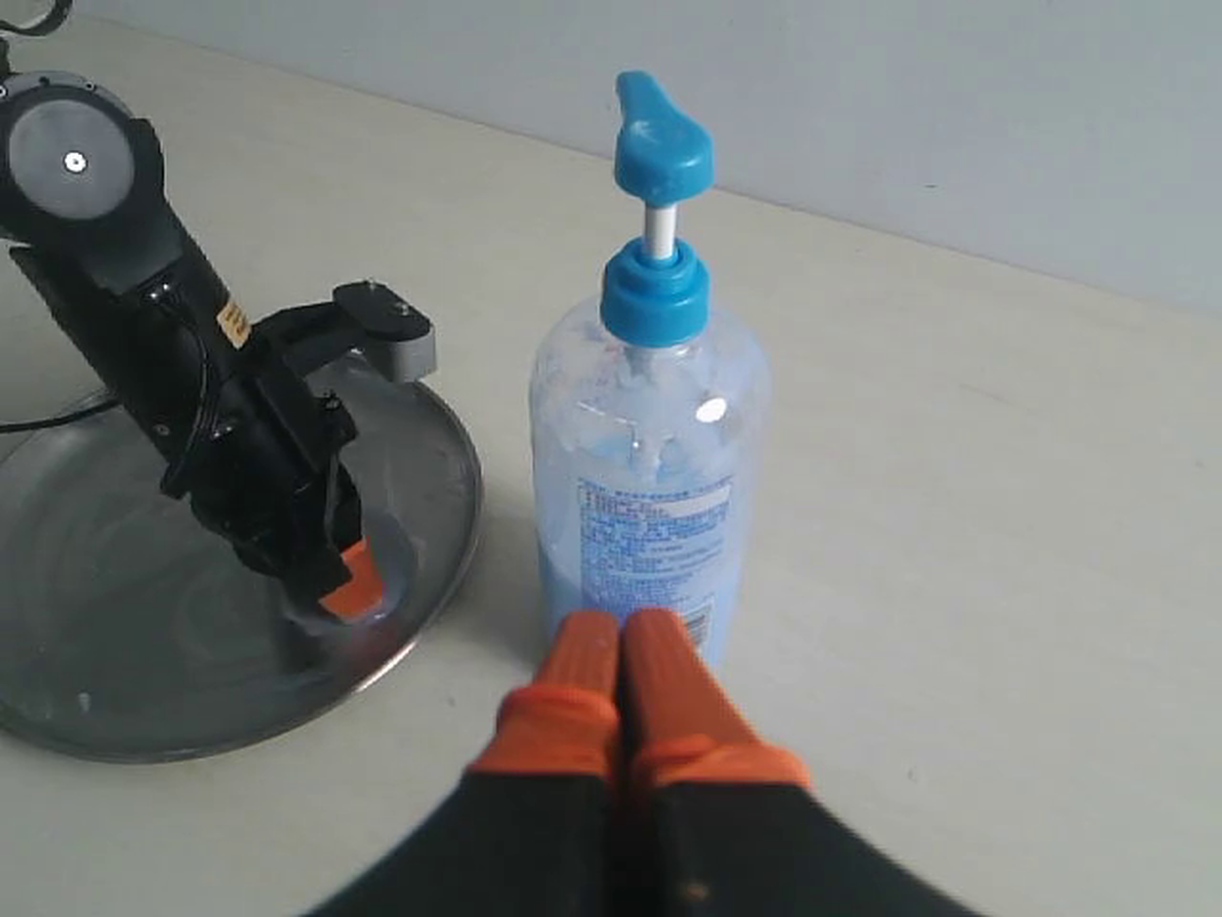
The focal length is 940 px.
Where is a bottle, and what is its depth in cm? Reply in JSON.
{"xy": [652, 386], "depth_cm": 30.7}
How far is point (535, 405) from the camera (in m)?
0.337
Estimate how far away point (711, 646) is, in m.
0.417
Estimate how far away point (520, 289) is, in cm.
63.6
